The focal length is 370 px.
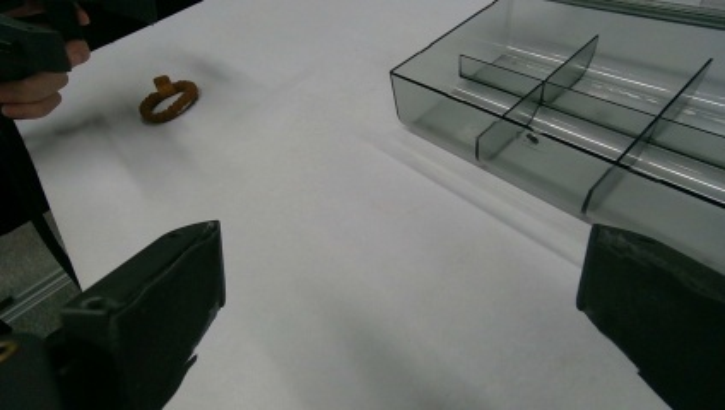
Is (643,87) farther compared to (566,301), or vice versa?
(643,87)

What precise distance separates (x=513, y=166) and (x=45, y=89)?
32.8 centimetres

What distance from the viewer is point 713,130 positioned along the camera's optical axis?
19.0 cm

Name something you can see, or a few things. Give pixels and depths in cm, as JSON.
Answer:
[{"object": "white tabletop", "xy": [325, 222], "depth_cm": 21.0}]

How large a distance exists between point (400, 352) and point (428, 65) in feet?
0.552

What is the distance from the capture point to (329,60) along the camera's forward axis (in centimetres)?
32.1

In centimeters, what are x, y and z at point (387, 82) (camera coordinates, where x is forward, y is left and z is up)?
(28.2, -1.9, 9.3)

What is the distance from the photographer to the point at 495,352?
149mm

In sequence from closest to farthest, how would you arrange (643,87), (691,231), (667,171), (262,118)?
(691,231), (667,171), (643,87), (262,118)

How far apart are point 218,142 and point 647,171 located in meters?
0.271

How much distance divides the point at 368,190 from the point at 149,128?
21.7 cm

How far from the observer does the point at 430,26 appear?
320mm

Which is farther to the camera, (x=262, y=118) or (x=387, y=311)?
(x=262, y=118)

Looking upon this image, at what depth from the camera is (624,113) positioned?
0.192 m

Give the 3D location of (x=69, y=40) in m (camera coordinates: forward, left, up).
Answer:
(0.274, 0.217, 0.122)

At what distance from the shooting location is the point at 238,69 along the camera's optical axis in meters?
0.349

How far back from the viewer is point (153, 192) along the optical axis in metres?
0.261

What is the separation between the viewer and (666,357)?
68 millimetres
